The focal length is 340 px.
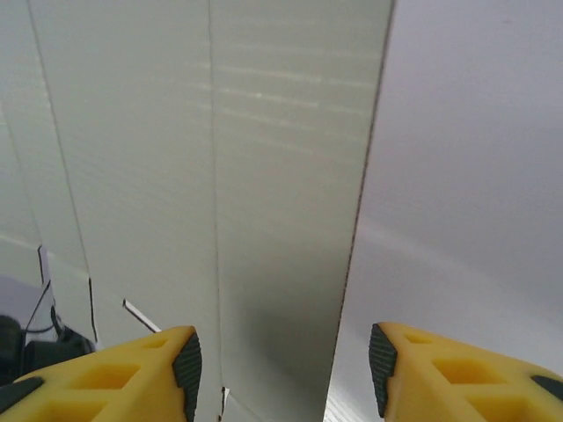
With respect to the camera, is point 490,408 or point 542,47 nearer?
point 490,408

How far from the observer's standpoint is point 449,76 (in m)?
0.236

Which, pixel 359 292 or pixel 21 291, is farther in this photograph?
pixel 21 291

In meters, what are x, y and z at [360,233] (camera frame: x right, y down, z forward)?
(0.054, 0.016, 0.242)

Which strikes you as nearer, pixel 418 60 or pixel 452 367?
pixel 452 367

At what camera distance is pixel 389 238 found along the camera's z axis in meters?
0.226

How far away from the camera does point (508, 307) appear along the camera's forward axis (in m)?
0.168

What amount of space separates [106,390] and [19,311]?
81.6cm

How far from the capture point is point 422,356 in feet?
0.233

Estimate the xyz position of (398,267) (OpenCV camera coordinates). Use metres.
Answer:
(0.072, 0.036, 0.214)

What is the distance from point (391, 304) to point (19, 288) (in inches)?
29.56

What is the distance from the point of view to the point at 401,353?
0.073 metres

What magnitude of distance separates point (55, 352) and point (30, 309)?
32.0 centimetres

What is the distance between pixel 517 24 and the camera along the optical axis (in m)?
0.216

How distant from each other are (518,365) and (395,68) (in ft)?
0.835

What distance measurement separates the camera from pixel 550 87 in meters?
0.190

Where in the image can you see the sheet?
[281,177]

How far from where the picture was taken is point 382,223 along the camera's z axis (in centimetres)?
23.3
